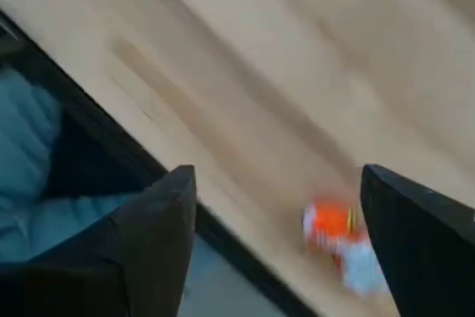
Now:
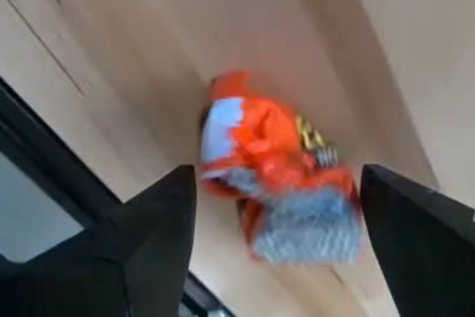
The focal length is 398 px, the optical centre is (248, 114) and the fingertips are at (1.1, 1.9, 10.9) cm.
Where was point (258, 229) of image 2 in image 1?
[339, 270]
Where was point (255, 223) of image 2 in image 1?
[337, 267]
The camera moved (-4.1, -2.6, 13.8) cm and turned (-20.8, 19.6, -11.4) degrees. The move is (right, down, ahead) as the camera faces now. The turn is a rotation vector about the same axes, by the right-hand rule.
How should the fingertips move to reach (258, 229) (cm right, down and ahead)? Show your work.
Same point in image 1: (339, 270)
Lens distortion: small
Corrected for the turn = (339, 270) rotated by (20.8, -19.6, 11.4) degrees = (183, 118)
Shift in y = 118 - 229 = -111 px
Pixels from centre = 118 - 114 = 4 px
Depth = (focal length × move down - pixels from centre × move ahead) / shift = (398 × (-2.6) - 4 × 13.8) / (-111) = (-1034.8 - 55.2) / (-111) = -1090 / (-111) = 9.8 cm
Right of the camera = (x - centre x) × depth / focal length = (258 - 248) × 9.8 / 398 = 0.2 cm
Down from the camera = (y - centre y) × depth / focal length = (229 - 114) × 9.8 / 398 = 2.8 cm
Offset = (right, down, depth) - fingertips = (0.2, 2.8, 9.8) - (1.1, 1.9, 10.9) = (-0.9, 0.9, -1.1) cm
Would closing now pinch that exact spot? yes
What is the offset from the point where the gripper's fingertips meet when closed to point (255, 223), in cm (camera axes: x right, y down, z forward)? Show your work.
Same point in image 1: (337, 267)
Lens distortion: small
Corrected for the turn = (337, 267) rotated by (20.8, -19.6, 11.4) degrees = (182, 115)
Shift in y = 115 - 223 = -108 px
Pixels from centre = 115 - 114 = 1 px
Depth = (focal length × move down - pixels from centre × move ahead) / shift = (398 × (-2.6) - 1 × 13.8) / (-108) = (-1034.8 - 13.8) / (-108) = -1048.6 / (-108) = 9.7 cm
Right of the camera = (x - centre x) × depth / focal length = (255 - 248) × 9.7 / 398 = 0.2 cm
Down from the camera = (y - centre y) × depth / focal length = (223 - 114) × 9.7 / 398 = 2.7 cm
Offset = (right, down, depth) - fingertips = (0.2, 2.7, 9.7) - (1.1, 1.9, 10.9) = (-0.9, 0.8, -1.2) cm
Would closing now pinch that exact spot? yes
